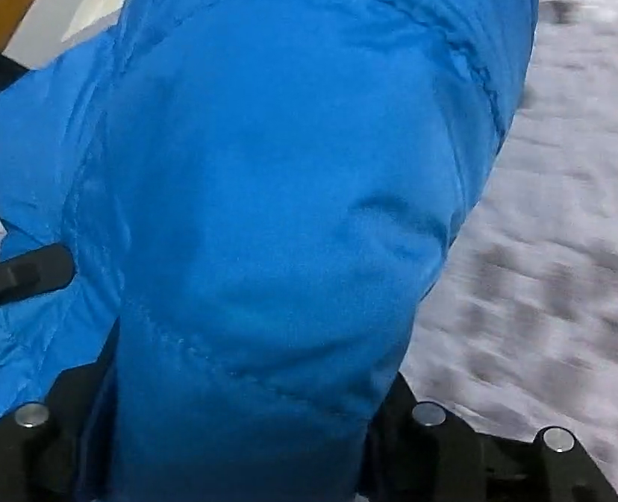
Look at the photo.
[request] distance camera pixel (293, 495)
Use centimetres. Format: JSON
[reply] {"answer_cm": 8.0}
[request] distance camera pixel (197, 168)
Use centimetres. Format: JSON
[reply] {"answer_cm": 8.0}
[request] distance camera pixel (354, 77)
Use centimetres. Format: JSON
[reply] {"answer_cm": 7.5}
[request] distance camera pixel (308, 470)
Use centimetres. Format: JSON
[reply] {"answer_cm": 8.0}
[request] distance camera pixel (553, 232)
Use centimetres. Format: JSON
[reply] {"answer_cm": 18.9}
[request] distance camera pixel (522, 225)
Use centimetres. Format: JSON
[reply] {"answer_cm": 19.8}
